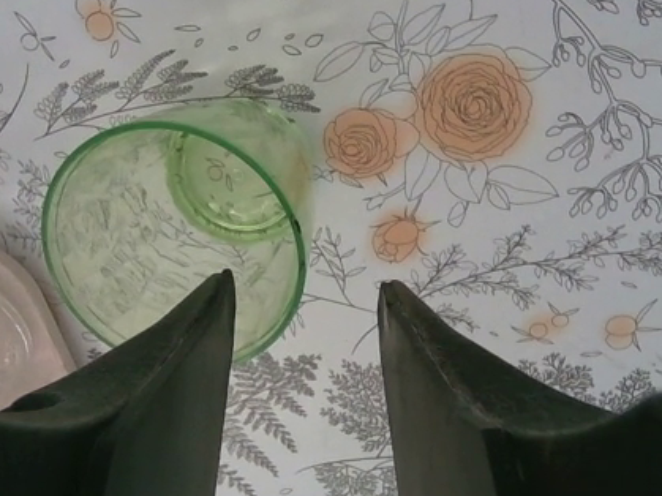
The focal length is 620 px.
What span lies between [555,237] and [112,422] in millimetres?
199

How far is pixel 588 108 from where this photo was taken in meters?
0.210

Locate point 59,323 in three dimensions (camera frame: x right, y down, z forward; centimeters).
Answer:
(-12.1, 3.3, 27.4)

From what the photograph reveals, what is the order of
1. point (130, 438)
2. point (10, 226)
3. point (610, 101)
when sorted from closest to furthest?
point (130, 438)
point (610, 101)
point (10, 226)

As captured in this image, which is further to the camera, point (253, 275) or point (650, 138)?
point (253, 275)

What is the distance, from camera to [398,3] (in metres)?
0.203

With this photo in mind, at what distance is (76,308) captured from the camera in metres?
0.175

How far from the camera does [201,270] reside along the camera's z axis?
25.5cm

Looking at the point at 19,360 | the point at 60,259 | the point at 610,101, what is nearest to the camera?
the point at 60,259

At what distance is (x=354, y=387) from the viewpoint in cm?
27.0

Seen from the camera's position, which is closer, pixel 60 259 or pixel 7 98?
pixel 60 259

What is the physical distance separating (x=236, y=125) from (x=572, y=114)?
0.376 feet

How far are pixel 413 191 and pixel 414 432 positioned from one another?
0.144 metres

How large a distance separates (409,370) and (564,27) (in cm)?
14.9

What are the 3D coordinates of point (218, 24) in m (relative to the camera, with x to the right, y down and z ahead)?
(-0.040, -0.079, 0.213)

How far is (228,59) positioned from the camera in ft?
0.715

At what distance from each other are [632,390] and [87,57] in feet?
0.814

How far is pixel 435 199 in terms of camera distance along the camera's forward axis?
0.756 feet

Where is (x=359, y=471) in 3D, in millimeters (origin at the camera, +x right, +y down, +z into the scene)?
(13, 101, 288)

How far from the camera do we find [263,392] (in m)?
0.277

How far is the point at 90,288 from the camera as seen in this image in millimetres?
184

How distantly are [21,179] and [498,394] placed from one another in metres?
0.228

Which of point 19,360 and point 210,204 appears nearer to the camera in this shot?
point 210,204
